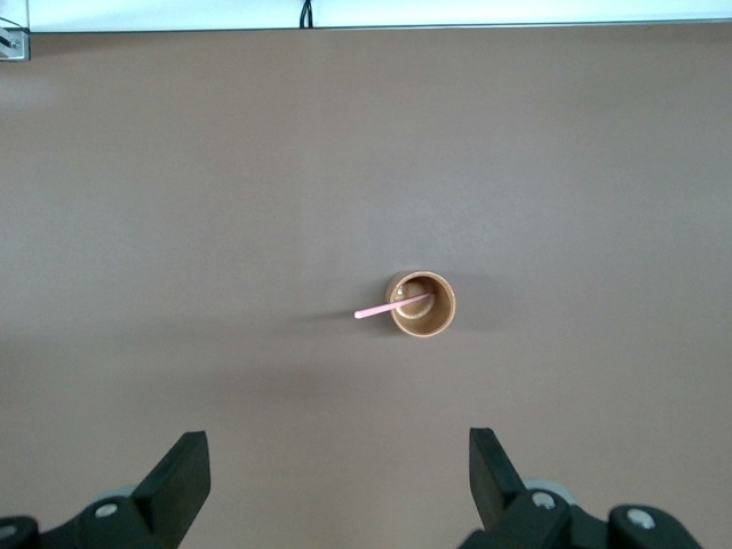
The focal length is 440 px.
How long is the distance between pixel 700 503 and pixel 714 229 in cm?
41.9

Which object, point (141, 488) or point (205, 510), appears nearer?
point (141, 488)

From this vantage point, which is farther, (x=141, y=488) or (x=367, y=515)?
(x=367, y=515)

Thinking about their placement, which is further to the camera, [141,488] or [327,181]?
[327,181]

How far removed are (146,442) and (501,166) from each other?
68.5 cm

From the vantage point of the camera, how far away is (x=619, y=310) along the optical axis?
0.660 meters

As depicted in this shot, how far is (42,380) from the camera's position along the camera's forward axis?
679 mm

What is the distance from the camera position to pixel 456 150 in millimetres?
653

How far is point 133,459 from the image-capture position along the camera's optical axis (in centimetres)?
68.3

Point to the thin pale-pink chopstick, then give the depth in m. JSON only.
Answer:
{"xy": [389, 307], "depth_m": 0.617}

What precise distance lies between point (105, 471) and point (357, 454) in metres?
0.394

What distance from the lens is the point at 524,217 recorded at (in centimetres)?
65.6

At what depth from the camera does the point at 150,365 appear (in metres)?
0.676

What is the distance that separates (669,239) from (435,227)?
1.149 feet

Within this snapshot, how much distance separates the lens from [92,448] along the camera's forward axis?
68.3 cm

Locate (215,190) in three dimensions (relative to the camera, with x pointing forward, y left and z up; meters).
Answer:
(0.662, 0.230, 0.129)

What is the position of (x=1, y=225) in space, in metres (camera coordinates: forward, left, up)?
(0.669, 0.560, 0.077)

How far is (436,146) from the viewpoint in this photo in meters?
0.653
